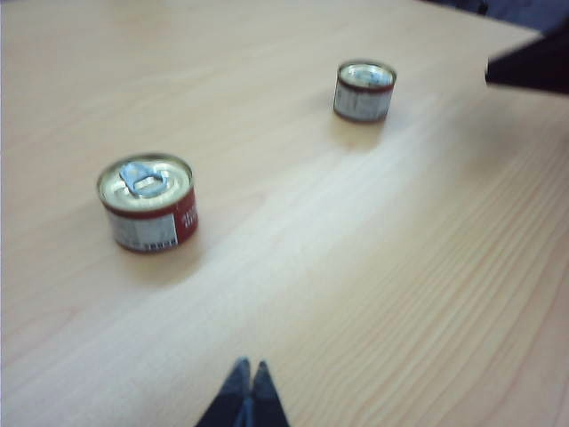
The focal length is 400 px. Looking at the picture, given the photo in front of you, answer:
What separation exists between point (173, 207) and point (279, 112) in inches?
7.71

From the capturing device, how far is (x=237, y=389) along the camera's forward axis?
8.4 cm

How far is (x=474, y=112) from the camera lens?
41.7 cm

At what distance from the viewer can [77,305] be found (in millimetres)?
225

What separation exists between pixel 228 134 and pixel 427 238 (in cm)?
19.3

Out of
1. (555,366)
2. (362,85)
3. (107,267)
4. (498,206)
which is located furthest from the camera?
(362,85)

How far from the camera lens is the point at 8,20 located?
54.1cm

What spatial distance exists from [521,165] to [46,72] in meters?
0.480

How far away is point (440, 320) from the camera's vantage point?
0.756 feet

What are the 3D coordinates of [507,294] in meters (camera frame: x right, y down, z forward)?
(0.131, 0.049, 0.247)

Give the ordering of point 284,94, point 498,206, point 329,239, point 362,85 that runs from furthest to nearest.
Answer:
1. point 284,94
2. point 362,85
3. point 498,206
4. point 329,239

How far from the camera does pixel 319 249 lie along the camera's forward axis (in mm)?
266

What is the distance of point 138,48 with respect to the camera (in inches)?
19.43

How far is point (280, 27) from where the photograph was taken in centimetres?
57.6

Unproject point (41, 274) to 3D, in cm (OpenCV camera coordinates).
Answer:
(-14.8, 3.5, 24.0)

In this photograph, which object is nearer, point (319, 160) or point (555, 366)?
point (555, 366)

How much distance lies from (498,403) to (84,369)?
0.203 meters

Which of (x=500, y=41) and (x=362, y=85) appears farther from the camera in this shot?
(x=500, y=41)

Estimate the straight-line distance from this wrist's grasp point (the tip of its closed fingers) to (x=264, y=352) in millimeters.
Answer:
120

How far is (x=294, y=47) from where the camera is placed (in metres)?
0.524

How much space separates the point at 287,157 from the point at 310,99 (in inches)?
4.38

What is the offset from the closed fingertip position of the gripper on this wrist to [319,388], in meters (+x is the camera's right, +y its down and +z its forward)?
(0.023, 0.047, 0.103)

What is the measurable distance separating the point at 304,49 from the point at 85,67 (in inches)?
10.19

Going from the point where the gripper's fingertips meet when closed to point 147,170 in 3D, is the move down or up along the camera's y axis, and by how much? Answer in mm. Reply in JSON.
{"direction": "up", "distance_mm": 65}

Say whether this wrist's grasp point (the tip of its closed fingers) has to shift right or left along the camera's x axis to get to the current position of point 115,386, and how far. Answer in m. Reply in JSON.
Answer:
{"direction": "left", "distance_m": 0.075}

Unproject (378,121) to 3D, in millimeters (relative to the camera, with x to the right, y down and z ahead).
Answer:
(84, -91, 394)
